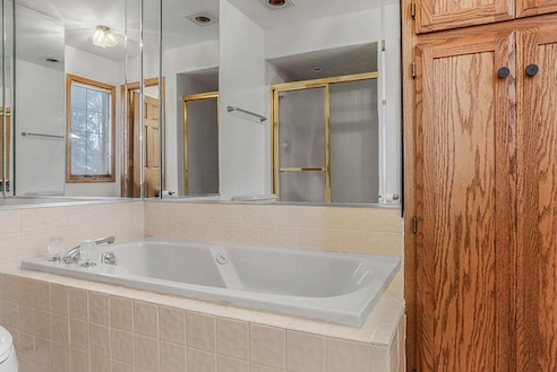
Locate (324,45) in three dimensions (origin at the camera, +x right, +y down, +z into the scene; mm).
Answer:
(273, -829, 2049)

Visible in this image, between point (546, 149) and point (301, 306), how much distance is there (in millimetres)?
974

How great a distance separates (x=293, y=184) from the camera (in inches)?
83.8

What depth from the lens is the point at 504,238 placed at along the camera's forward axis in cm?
121

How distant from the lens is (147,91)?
103 inches

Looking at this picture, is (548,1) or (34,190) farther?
(34,190)

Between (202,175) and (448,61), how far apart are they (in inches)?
71.0

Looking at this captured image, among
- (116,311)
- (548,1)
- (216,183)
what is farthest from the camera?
(216,183)

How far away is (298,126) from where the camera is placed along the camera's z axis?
216 cm

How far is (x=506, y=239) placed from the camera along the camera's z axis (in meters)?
1.21

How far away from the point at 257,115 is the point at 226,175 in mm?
471

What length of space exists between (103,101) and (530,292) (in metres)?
2.55

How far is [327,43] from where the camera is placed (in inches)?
80.3

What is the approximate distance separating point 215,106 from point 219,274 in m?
1.18

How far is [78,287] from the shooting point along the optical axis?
1.51 meters

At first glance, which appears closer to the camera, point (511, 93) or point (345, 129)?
point (511, 93)

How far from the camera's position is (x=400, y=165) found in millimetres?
1729

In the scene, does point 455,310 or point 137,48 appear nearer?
point 455,310

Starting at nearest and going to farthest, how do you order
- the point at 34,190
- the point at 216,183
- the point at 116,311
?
the point at 116,311
the point at 34,190
the point at 216,183

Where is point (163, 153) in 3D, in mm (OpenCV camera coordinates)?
(-850, -247, 2665)

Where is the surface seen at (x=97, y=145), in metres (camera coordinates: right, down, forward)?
(-1.18, -0.27, 2.37)

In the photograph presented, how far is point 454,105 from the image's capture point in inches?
49.7

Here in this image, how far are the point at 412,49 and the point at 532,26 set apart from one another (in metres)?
0.39
